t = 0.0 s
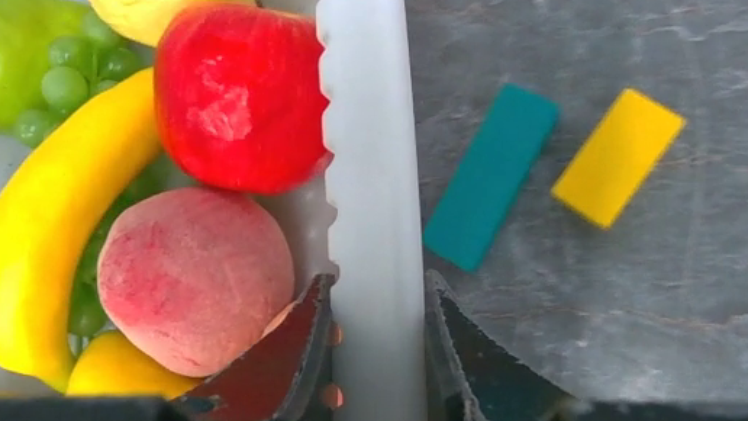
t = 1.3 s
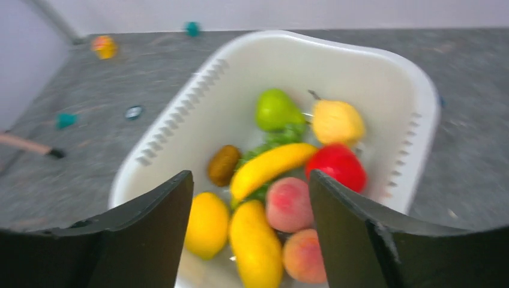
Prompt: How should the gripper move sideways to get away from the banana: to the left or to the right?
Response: left

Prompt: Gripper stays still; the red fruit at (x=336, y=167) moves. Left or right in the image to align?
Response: left

